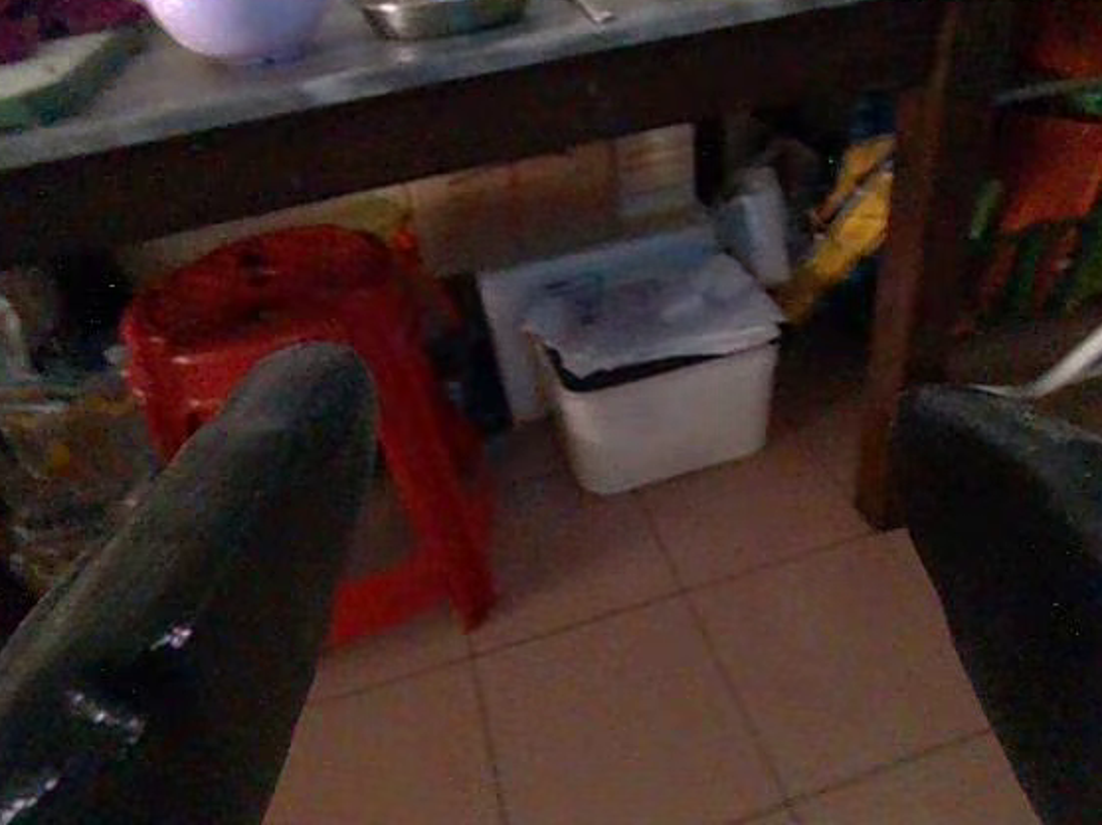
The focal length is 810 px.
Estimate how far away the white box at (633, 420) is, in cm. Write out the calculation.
Physical size ≈ 30.1 cm
Edge pixels: (561, 423), (768, 416)
Size in the image = √((768 - 561)² + (423 - 416)²) = 207 px
Distance from the camera = focal length × physical size / size in the image = 810 × 30.1 / 207 = 117.8 cm
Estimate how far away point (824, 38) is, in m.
0.672
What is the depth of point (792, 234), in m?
1.198
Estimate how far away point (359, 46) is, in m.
0.633
